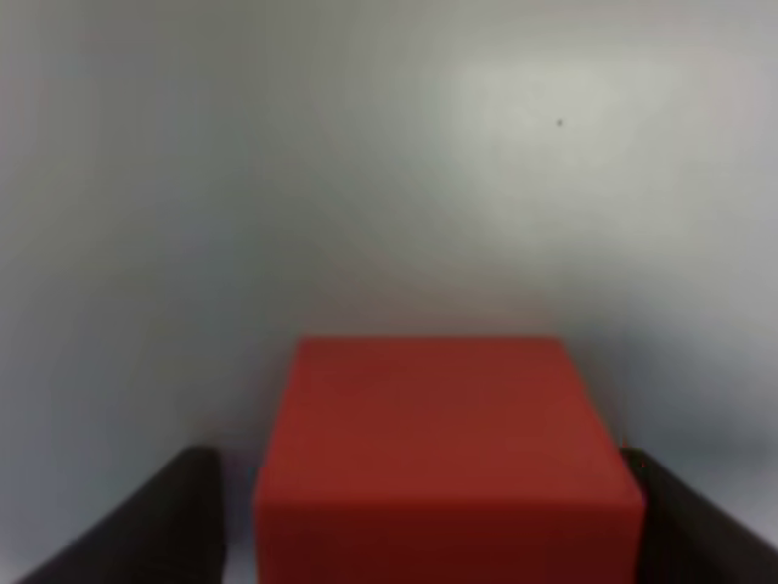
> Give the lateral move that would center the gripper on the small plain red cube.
0.2 centimetres right
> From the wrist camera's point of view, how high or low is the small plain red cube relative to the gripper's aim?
2.6 centimetres up
